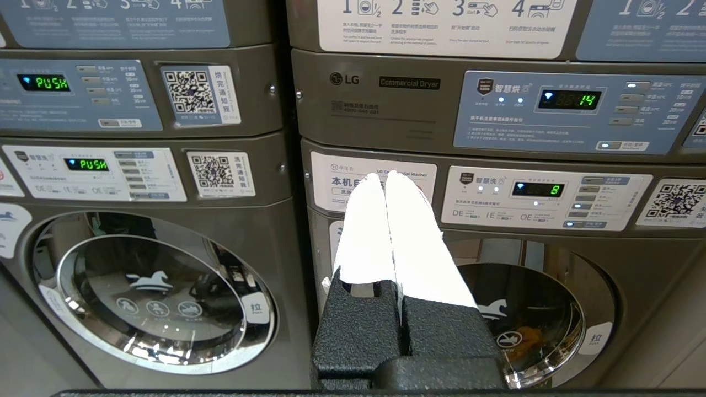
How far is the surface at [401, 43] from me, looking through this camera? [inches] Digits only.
17.1
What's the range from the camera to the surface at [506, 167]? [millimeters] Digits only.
510
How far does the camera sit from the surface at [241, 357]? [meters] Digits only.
0.905
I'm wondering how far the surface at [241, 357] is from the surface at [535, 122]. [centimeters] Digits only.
84.5
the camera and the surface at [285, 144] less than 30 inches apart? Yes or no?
Yes.
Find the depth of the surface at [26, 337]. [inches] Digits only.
38.1
